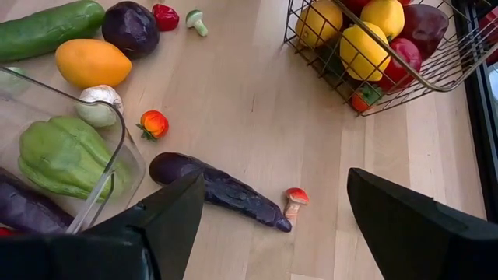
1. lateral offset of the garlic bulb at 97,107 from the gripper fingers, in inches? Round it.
Roughly 7 inches left for the garlic bulb at 97,107.
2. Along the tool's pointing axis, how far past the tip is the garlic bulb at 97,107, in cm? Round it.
Roughly 17 centimeters.
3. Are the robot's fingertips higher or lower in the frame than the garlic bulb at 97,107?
The robot's fingertips are lower in the frame.
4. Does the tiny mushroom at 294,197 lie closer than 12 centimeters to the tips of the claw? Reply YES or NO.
NO.
